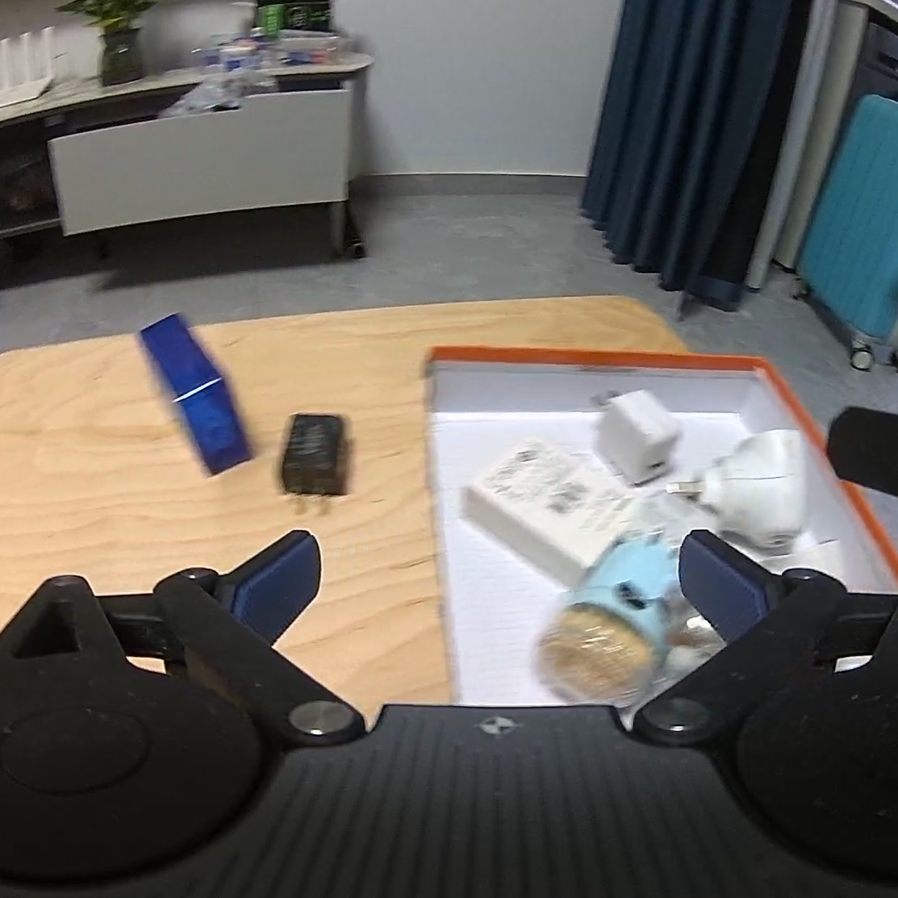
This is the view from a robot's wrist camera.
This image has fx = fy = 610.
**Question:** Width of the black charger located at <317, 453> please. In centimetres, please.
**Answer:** Approximately 3.7 centimetres.

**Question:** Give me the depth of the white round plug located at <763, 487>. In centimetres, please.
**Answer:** I'd say 29.3 centimetres.

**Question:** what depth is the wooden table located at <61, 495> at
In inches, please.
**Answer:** Its depth is about 11.0 inches.

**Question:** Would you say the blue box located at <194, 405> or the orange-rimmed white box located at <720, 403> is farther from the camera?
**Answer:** That's the orange-rimmed white box.

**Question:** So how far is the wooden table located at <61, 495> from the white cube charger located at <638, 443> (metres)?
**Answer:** Somewhere around 0.337 metres.

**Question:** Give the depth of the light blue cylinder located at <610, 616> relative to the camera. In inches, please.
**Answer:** Around 8.9 inches.

